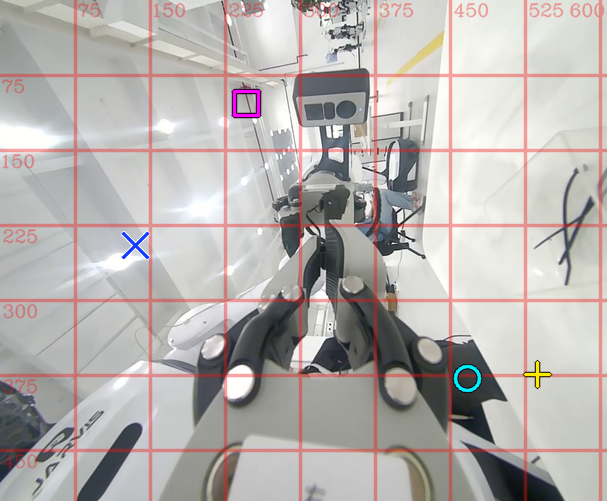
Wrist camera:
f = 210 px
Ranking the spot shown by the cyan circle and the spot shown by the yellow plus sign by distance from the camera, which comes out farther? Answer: spot shown by the cyan circle
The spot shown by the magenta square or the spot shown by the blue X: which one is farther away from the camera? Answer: spot shown by the magenta square
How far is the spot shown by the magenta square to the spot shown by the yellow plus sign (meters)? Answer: 7.08
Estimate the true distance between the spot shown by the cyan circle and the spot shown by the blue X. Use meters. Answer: 4.51
